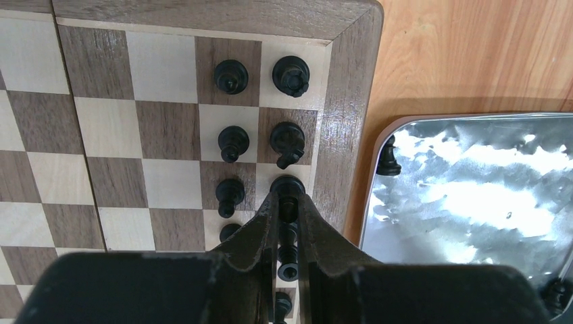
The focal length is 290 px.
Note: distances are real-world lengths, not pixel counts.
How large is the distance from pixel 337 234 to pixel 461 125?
131mm

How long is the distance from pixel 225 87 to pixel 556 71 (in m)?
0.20

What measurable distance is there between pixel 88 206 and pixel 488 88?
9.59 inches

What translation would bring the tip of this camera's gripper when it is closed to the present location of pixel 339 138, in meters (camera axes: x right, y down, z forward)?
(0.027, -0.031, 0.007)

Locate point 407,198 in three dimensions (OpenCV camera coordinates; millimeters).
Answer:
(78, 23, 196)

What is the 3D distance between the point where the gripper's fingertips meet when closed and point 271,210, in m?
0.04

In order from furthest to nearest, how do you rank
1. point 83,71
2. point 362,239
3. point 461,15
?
point 362,239, point 461,15, point 83,71

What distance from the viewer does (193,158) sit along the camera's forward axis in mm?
154

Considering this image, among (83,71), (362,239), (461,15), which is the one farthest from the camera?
(362,239)

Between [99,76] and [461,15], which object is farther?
[461,15]

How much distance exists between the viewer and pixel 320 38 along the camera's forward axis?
5.30 inches

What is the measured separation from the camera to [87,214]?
163 millimetres

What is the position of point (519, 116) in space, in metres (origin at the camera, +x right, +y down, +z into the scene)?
(0.140, -0.030, 0.178)

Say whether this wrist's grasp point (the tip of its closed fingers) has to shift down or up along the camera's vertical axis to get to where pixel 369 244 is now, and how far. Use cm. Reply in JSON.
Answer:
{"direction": "down", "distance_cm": 4.1}

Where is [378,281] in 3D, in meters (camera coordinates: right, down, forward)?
(0.010, 0.013, 0.034)

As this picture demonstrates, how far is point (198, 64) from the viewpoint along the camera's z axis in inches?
5.32

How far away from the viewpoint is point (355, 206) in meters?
0.20

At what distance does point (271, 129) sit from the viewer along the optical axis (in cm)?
15.1

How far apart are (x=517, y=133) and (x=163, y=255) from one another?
220 millimetres

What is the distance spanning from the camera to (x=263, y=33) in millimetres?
132

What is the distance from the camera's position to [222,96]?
142 mm

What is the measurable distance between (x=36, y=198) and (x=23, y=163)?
2.1cm

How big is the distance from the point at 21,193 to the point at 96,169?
0.147ft

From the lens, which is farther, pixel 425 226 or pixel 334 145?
pixel 425 226

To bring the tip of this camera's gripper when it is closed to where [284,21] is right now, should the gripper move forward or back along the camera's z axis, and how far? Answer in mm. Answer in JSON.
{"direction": "back", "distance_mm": 19}

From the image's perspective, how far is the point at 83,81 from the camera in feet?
0.44

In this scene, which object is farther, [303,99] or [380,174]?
[380,174]
